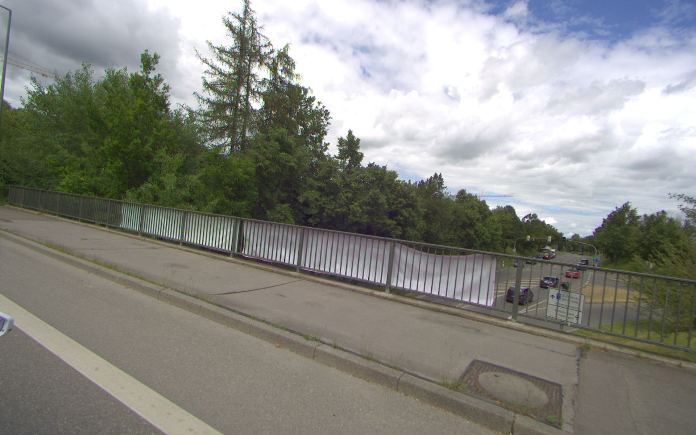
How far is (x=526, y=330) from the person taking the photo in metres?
27.2

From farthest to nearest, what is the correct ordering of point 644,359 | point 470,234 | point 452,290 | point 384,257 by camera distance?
1. point 470,234
2. point 644,359
3. point 384,257
4. point 452,290

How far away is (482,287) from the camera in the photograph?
5961 millimetres

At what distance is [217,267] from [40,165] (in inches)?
669

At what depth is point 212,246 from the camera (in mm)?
9492

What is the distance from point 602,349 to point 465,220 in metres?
24.2

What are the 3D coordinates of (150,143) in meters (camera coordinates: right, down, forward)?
(-9.46, -3.84, 17.01)

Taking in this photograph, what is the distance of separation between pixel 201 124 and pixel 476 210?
125ft

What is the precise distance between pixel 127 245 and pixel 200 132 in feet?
44.9

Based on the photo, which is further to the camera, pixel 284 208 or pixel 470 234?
pixel 470 234

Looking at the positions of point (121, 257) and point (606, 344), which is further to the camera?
point (606, 344)

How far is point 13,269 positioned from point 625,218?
322 feet

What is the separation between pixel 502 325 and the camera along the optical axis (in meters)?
27.8

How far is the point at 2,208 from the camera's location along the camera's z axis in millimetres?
17762

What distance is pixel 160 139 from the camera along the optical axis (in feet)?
56.7

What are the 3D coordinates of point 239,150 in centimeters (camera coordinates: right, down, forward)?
(-746, -500, 2422)

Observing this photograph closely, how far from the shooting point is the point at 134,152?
1550 cm

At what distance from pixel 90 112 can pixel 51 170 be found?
5.05 metres

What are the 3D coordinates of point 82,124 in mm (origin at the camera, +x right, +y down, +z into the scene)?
(-13597, -5046, 18180)

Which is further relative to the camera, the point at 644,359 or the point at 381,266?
the point at 644,359

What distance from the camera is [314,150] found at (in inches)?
1247

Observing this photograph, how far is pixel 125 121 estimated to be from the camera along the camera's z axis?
49.3ft

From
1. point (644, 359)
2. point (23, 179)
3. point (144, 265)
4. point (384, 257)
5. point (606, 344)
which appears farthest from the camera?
point (606, 344)
